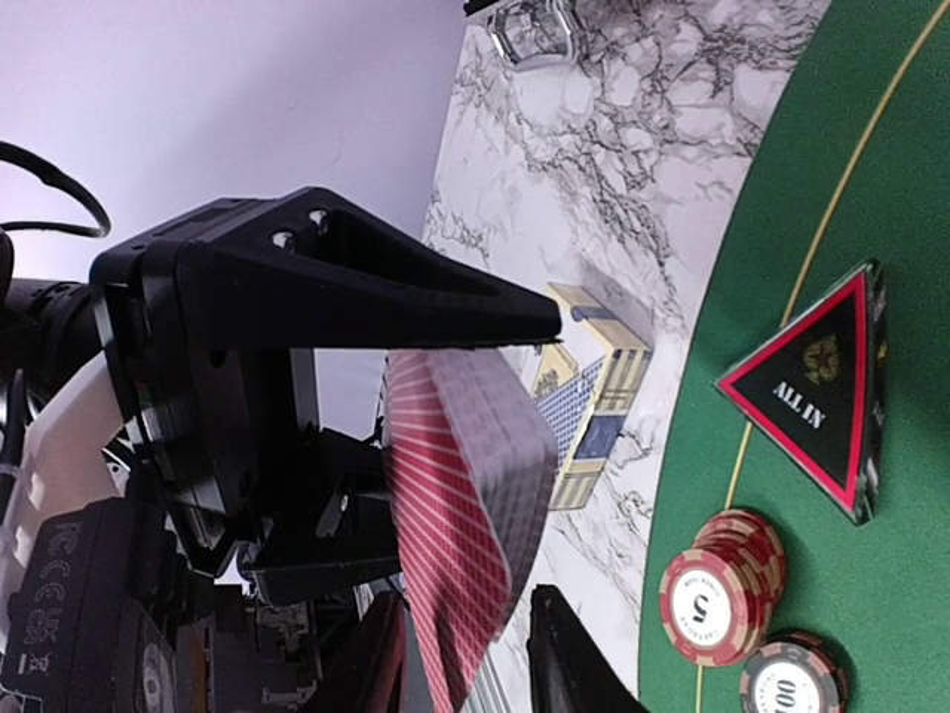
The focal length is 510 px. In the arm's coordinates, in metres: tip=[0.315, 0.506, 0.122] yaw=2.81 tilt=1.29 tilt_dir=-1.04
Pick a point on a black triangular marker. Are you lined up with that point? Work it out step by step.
Black triangular marker: pixel (809, 386)
Spot straight below the gripper: (468, 612)
Error right in the image ≈ 0.020 m
Error up in the image ≈ 0.045 m
Image right, in the arm's axes = (cos(yaw), sin(yaw)) = (cos(2.81), sin(2.81)) = (-0.946, 0.326)
Image up, in the arm's axes = (-sin(yaw), cos(yaw)) = (-0.326, -0.946)
Move = error right × image right + error up × image up = 0.020 × (-0.946, 0.326) + 0.045 × (-0.326, -0.946) = (-0.034, -0.036) m
Goal = tip + move = (0.315, 0.506) + (-0.034, -0.036) = (0.281, 0.470) m
Distance to move = √((-0.034)² + (-0.036)²) = 0.050 m
Lined up (within 0.02 m)? 0.050 ≥ 0.02, so no
